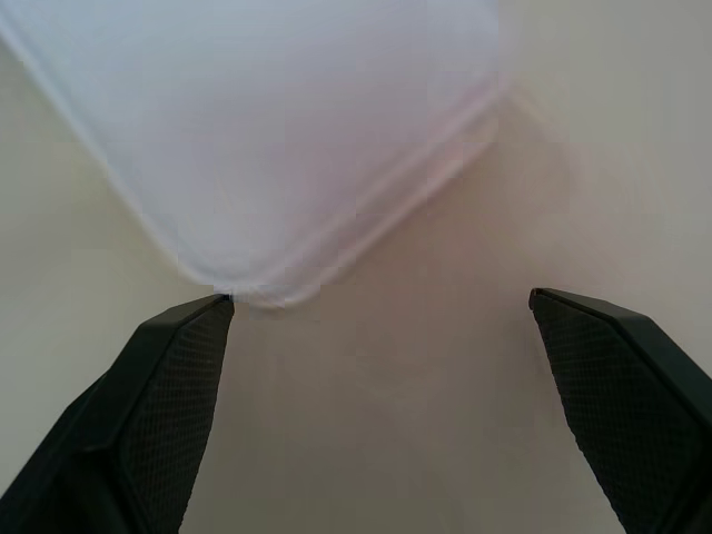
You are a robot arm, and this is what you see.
Depth to point 621,461, please.
68 mm
Does the camera see point 413,304 from a shorter distance than point 648,397? Yes or no?
no
Give me the range from the camera to point 621,417.
68 mm
Guess how far point 177,384 is from the lens.
69 mm
